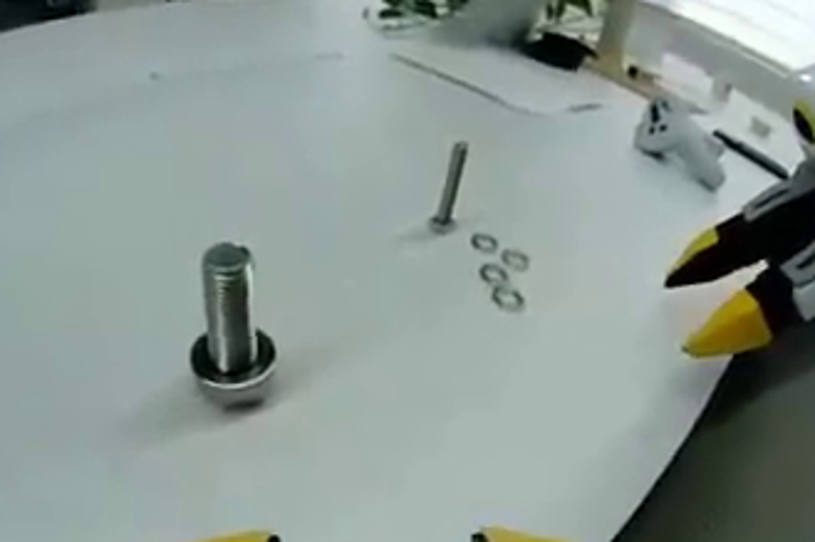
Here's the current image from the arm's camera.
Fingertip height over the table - 6.0 cm.
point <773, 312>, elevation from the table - 6.8 cm.
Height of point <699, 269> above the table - 4.2 cm.
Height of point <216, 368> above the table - 1.8 cm.
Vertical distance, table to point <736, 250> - 6.4 cm.
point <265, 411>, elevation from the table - 0.0 cm.
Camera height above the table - 17.9 cm.
